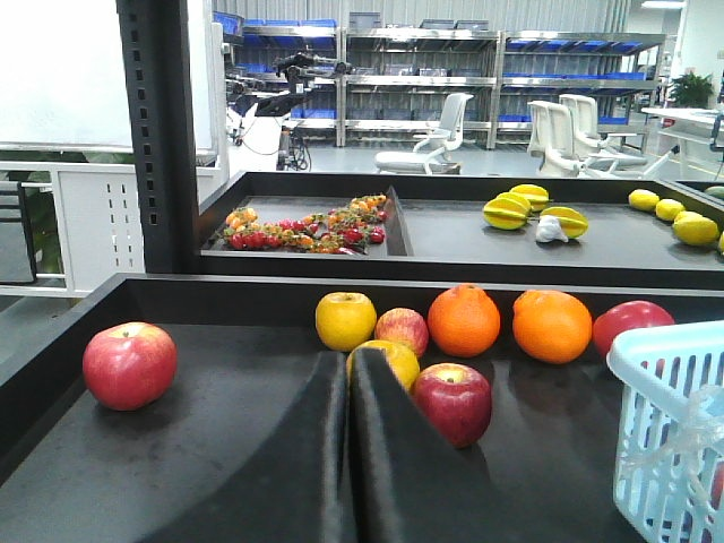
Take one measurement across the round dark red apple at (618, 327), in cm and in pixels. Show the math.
Physical size ≈ 8.7 cm
Opposite edges: (593, 339), (660, 307)
Size in the image = √((660 − 593)² + (339 − 307)²) = 74 px
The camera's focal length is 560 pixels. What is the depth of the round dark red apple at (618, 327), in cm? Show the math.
Depth = focal length × physical size / size in the image = 560 × 8.7 / 74 = 65.8 cm
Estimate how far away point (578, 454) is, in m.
0.559
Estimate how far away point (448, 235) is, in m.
1.244
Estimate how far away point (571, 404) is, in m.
0.643
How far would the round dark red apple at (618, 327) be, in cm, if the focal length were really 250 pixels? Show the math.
Depth = focal length × physical size / size in the image = 250 × 8.7 / 74 = 29.4 cm
